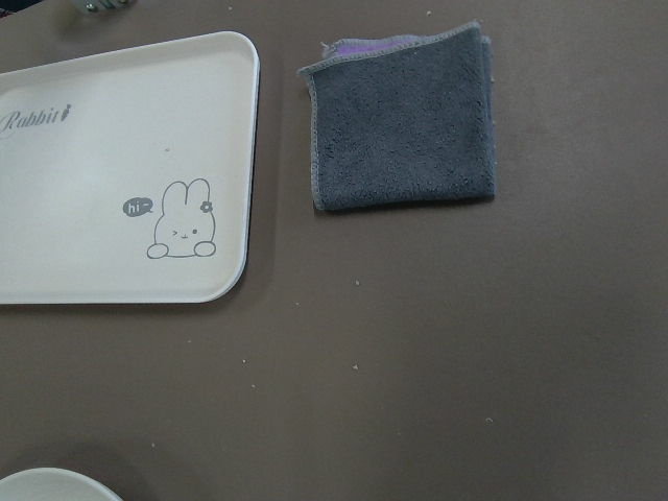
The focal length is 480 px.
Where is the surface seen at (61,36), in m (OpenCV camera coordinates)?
(-0.265, -0.206, 0.465)

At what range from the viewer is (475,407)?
11.33 inches

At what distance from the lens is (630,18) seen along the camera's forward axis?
314 mm

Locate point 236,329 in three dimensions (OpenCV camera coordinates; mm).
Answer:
(-70, 57, 343)

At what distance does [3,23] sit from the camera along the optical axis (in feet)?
1.62

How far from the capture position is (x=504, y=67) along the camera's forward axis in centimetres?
33.1

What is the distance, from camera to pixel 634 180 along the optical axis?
29.1 cm

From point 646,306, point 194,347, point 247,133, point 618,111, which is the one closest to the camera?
point 646,306

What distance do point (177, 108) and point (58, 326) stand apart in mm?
202

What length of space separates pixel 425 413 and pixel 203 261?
0.19 metres

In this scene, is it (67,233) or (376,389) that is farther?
(67,233)

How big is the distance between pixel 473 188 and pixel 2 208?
0.41 meters

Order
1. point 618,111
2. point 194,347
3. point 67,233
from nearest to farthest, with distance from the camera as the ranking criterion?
1. point 618,111
2. point 194,347
3. point 67,233

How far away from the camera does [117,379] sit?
36.2 cm

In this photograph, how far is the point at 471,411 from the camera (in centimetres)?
28.8

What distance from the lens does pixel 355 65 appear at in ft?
1.15

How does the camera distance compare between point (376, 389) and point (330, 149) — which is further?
point (330, 149)

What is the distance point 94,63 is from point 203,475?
364 mm

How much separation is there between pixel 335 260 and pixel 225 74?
186 mm

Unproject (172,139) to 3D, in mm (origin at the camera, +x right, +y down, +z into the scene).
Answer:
(-133, -90, 396)

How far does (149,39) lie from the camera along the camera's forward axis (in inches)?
16.97

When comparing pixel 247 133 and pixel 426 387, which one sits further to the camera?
pixel 247 133

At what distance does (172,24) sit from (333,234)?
0.25 metres
